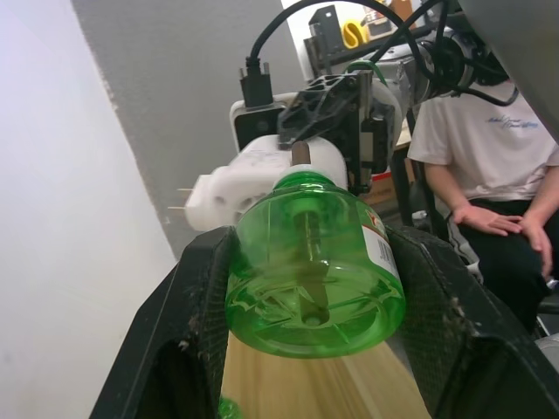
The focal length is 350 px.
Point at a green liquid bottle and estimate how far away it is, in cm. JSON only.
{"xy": [315, 287], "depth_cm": 7.8}
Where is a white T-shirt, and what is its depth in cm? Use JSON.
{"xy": [498, 148], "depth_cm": 94.4}
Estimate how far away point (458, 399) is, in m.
0.065
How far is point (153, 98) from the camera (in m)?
0.661
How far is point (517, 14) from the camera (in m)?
0.167
